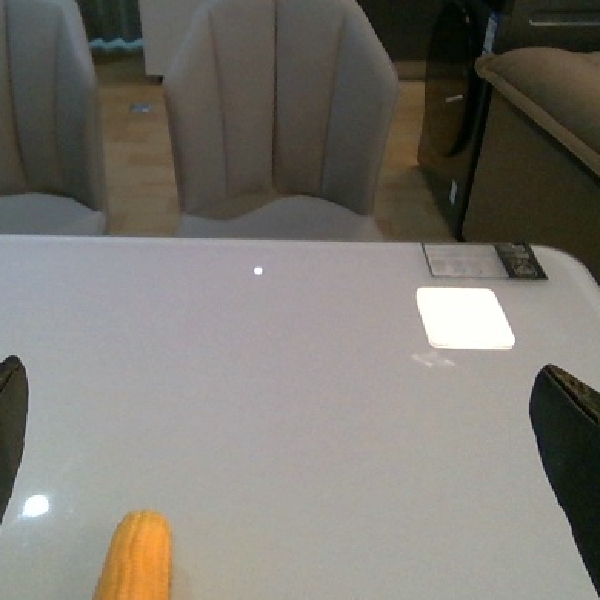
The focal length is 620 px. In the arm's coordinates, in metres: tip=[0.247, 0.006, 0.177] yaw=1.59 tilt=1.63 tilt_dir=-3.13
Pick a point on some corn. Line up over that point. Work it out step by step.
Corn: pixel (137, 570)
Where the gripper would land: below the image
Error right in the image ≈ -0.070 m
Error up in the image ≈ 0.159 m
Image right, in the arm's axes = (cos(yaw), sin(yaw)) = (cos(1.59), sin(1.59)) = (-0.019, 1.000)
Image up, in the arm's axes = (-sin(yaw), cos(yaw)) = (-1.000, -0.019)
Move = error right · image right + error up · image up = -0.070 · (-0.019, 1.000) + 0.159 · (-1.000, -0.019) = (-0.158, -0.073) m
Goal = tip + move = (0.247, 0.006) + (-0.158, -0.073) = (0.089, -0.067) m
Distance to move = √((-0.158)² + (-0.073)²) = 0.174 m
Lined up to begin with (within 0.02 m)? 0.174 ≥ 0.02, so no
